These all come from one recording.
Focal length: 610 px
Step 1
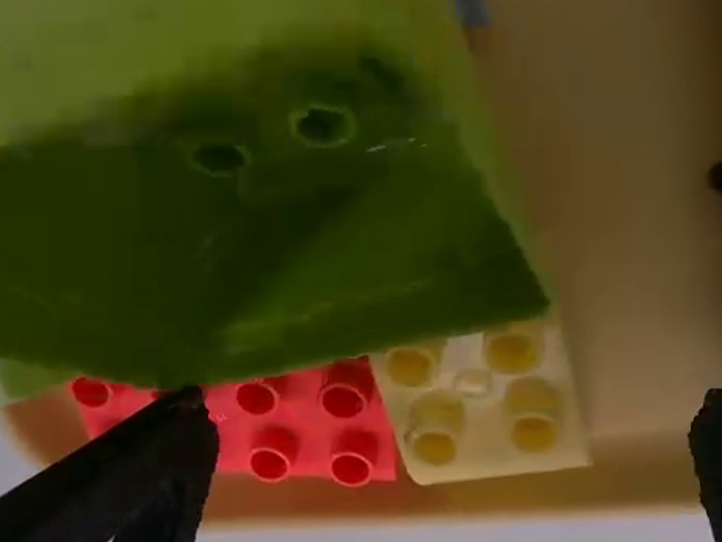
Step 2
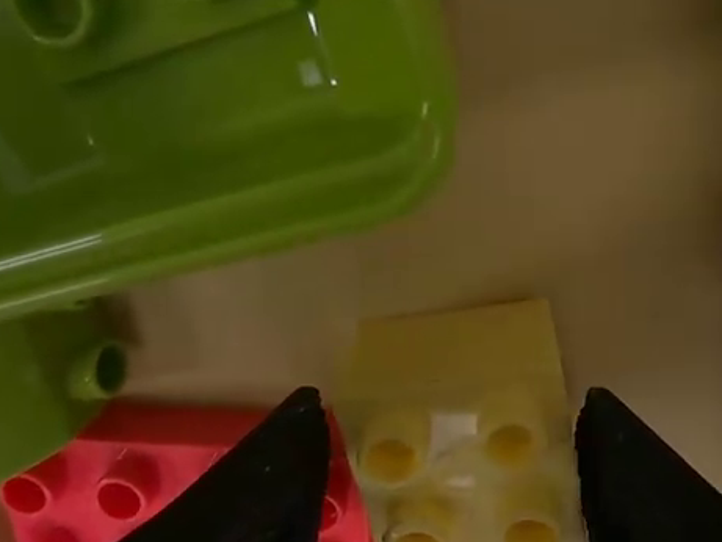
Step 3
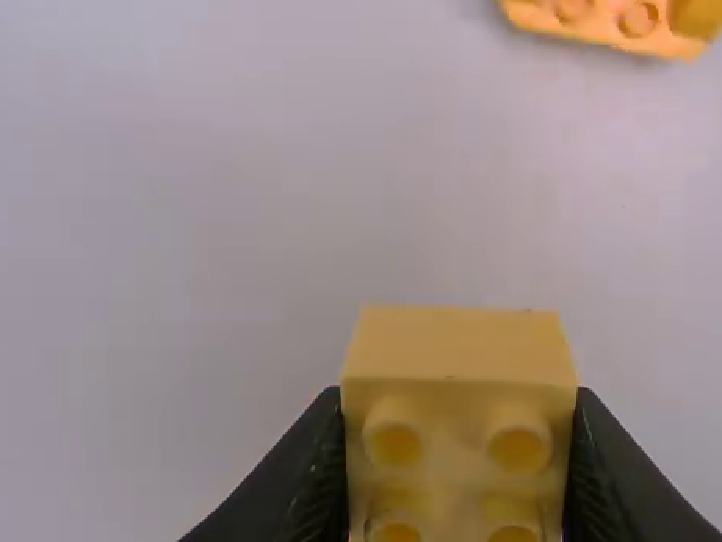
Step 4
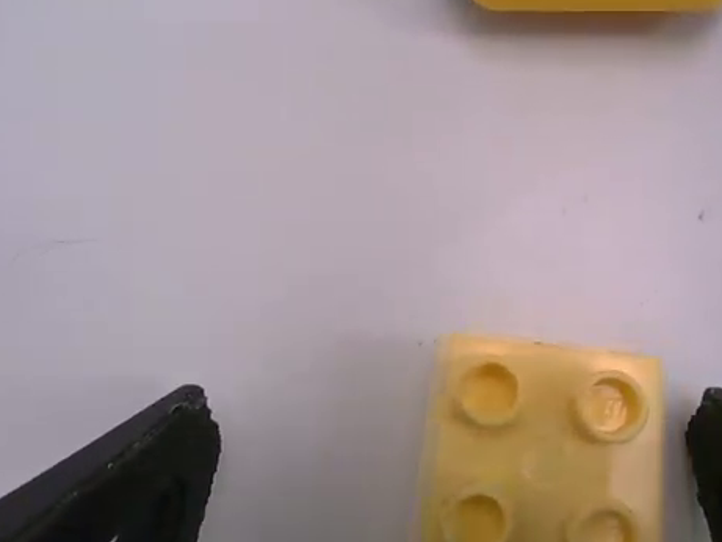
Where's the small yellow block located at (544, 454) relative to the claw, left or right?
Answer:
Right.
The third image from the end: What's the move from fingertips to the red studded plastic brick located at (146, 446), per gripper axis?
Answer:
Left by 49mm / down by 6mm / forward by 1mm.
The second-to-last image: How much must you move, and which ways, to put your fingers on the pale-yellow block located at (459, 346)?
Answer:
Right by 1mm / up by 13mm / forward by 2mm.
